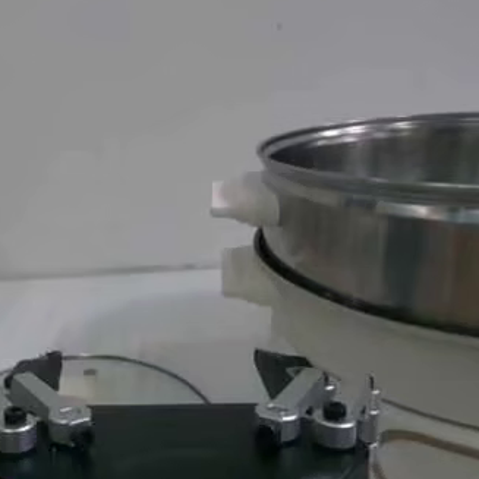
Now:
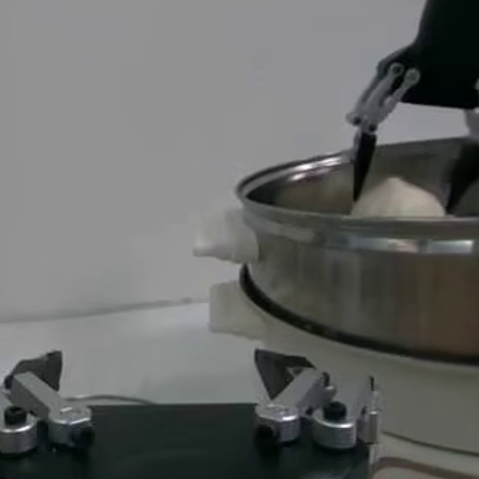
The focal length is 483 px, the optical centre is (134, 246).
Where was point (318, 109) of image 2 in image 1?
[336, 76]
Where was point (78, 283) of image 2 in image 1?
[79, 242]
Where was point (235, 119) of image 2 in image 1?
[250, 81]
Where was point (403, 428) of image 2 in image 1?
[413, 399]
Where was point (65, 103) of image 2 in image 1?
[75, 54]
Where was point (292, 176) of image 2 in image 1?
[310, 141]
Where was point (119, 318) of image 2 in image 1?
[118, 279]
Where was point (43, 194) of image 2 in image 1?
[47, 148]
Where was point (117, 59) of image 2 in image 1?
[132, 10]
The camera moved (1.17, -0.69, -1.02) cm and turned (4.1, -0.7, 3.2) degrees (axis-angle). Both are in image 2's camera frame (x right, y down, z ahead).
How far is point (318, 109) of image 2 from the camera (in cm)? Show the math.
Match in image 1: (336, 76)
Lens distortion: small
With the camera's turn undone = (336, 76) rotated by (-4.1, 0.7, -3.2) degrees = (330, 102)
Shift in x = 330 - 318 = 12 px
Pixels from centre = 330 - 134 = 196 px
Depth = (focal length * move right - pixels from centre * move ahead) / shift = (483 * 1.17 - 196 * (-1.02)) / 12 = (565.11 - (-199.92)) / 12 = 765.03 / 12 = 63.8 cm
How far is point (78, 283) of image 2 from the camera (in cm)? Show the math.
Match in image 1: (79, 242)
Lens distortion: small
With the camera's turn undone = (79, 242) rotated by (-4.1, 0.7, -3.2) degrees = (86, 279)
Shift in x = 86 - 78 = 8 px, too small to triangulate
Depth by eye ~ 73.2 cm
